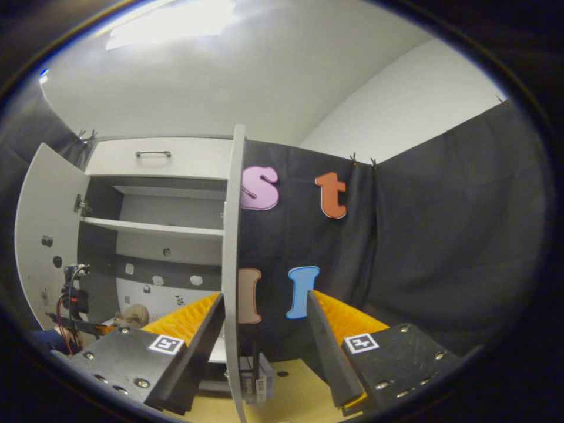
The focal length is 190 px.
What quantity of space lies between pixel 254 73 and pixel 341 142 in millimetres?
1199

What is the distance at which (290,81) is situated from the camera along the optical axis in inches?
60.88

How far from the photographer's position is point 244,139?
0.249 metres

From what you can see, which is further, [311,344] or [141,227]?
[311,344]

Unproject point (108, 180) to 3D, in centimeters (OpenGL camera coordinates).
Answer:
(-53.8, 11.6, -39.5)

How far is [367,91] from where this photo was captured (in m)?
1.416

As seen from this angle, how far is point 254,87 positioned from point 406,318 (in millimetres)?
2441

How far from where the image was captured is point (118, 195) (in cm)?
55.4

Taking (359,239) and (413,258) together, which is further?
(359,239)

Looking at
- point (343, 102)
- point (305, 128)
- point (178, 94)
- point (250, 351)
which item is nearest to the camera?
point (250, 351)

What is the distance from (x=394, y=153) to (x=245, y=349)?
1.597 meters

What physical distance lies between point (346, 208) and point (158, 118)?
8.112 feet

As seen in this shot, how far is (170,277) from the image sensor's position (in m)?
0.608

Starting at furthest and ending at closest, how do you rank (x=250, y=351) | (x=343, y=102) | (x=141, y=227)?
(x=343, y=102) > (x=250, y=351) > (x=141, y=227)

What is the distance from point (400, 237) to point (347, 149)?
45.08 inches

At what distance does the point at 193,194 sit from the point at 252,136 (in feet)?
7.303

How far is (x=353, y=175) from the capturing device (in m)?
1.045

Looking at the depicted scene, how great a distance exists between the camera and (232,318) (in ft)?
0.581

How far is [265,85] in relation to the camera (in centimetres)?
158.5

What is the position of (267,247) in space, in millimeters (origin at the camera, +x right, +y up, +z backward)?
(-59, -168, -769)

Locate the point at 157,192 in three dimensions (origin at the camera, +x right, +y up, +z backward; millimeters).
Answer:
(-465, 85, -596)

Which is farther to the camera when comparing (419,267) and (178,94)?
(178,94)

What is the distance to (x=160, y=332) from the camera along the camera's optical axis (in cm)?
6.7
